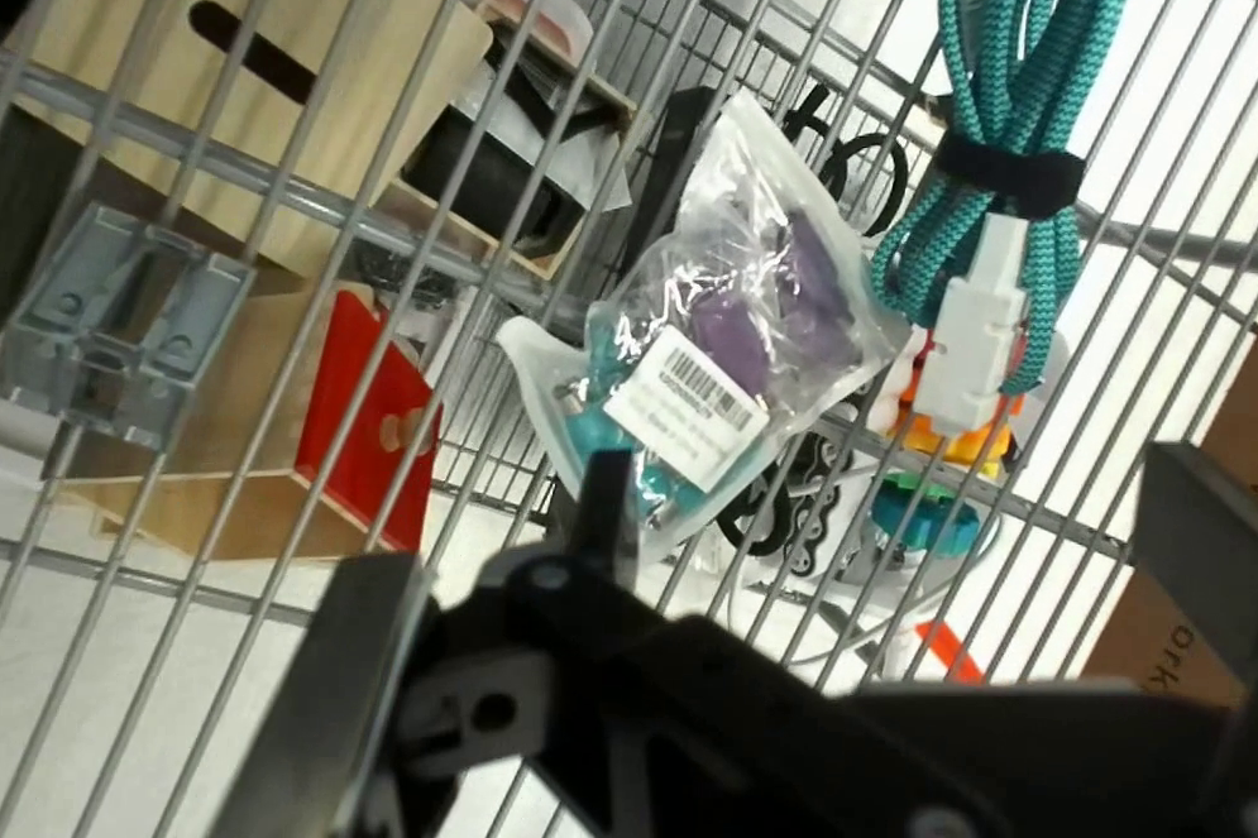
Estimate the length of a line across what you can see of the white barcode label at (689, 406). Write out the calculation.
Physical size ≈ 3.2 cm
Opposite edges: (653, 451), (719, 370)
Size in the image = √((719 − 653)² + (451 − 370)²) = 104 px
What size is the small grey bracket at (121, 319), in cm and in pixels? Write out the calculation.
Physical size ≈ 5.4 cm
Opposite edges: (76, 423), (162, 229)
Size in the image = √((162 − 76)² + (423 − 229)²) = 212 px
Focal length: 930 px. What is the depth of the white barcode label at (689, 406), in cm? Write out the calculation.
Depth = focal length × physical size / size in the image = 930 × 3.2 / 104 = 28.6 cm
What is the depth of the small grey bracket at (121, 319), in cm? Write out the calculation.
Depth = focal length × physical size / size in the image = 930 × 5.4 / 212 = 23.7 cm
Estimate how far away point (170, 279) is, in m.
0.235
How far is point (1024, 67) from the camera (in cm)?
28.3
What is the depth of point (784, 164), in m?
0.302
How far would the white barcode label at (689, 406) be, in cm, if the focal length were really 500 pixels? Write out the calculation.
Depth = focal length × physical size / size in the image = 500 × 3.2 / 104 = 15.4 cm
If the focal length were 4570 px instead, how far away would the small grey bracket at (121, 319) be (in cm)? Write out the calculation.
Depth = focal length × physical size / size in the image = 4570 × 5.4 / 212 = 116.4 cm
